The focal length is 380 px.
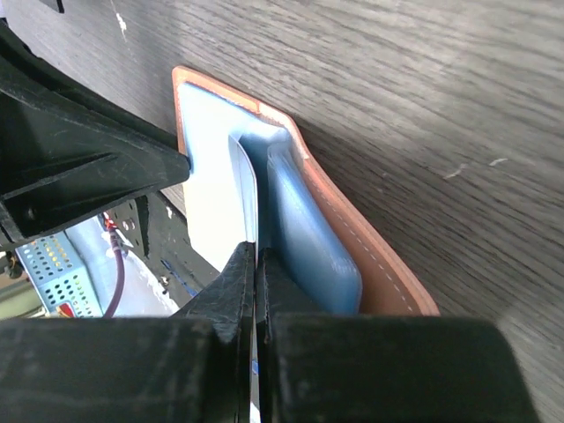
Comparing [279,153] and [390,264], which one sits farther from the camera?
[279,153]

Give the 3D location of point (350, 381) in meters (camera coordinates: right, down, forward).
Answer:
(0.006, 0.014, 0.031)

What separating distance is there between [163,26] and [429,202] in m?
0.142

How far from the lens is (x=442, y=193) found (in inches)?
3.97

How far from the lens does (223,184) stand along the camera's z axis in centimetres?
17.6

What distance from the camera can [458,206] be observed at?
0.325ft

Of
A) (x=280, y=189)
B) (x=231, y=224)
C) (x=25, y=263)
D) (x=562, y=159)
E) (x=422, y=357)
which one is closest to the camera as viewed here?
(x=422, y=357)

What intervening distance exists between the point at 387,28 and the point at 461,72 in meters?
0.022

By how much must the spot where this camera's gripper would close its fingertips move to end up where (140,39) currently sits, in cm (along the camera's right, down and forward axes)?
(-6.3, -10.7, 4.4)

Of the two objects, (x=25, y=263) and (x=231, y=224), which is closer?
(x=231, y=224)

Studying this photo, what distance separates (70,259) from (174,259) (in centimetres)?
49.2

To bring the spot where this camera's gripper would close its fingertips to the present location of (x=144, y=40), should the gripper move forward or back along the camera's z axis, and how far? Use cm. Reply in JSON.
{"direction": "forward", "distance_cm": 4.1}

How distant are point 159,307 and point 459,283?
1.052ft

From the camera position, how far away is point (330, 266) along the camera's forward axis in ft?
0.361

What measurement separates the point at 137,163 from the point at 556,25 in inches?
6.08

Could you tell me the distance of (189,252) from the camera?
25.6 centimetres

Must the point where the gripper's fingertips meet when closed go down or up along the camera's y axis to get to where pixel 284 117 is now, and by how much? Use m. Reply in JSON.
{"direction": "up", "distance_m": 0.050}

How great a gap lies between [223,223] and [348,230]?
8.5cm

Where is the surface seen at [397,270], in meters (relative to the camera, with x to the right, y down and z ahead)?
(0.033, 0.017, 0.112)

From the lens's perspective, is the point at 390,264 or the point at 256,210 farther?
the point at 256,210

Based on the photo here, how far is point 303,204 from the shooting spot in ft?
0.391

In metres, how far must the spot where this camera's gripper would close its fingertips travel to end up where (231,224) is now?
0.038

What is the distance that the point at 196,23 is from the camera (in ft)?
0.498

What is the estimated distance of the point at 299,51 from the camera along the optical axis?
118mm

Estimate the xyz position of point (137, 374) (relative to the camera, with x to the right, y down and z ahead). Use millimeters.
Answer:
(-12, 13, 30)

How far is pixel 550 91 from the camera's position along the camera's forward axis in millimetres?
76

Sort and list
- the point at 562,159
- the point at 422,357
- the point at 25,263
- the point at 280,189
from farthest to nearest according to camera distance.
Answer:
the point at 25,263, the point at 280,189, the point at 562,159, the point at 422,357
